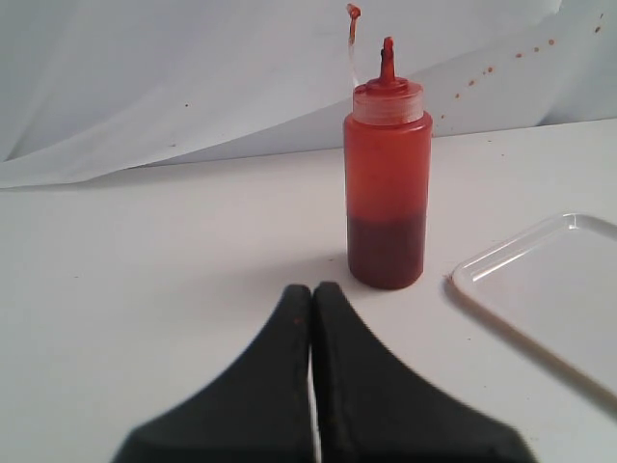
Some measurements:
(1) closer to camera: pixel (598, 419) or pixel (43, 37)?
Solution: pixel (598, 419)
(2) Tell me: pixel (351, 236) or pixel (108, 44), which is nearer the camera?
Solution: pixel (351, 236)
(3) How far is pixel (598, 419) to pixel (108, 44)? Answer in cm. Digits only.
Solution: 57.8
(4) What's the distance from my viewpoint to pixel (213, 43)? Answer in cm. Digits only.
Solution: 56.5
(5) Distance of pixel (279, 194) relative to pixel (43, 37)? Answer in cm. Digits only.
Solution: 31.9
(6) Need depth of pixel (28, 325) from the camera. Answer in cm. Digits only.
Solution: 39.7
(7) What's the z-distance of pixel (279, 194) from the camera? Answer in cm. Digits only.
Solution: 57.4
(8) how far pixel (351, 236) from pixel (213, 43)
Answer in cm. Digits only.
Solution: 30.8
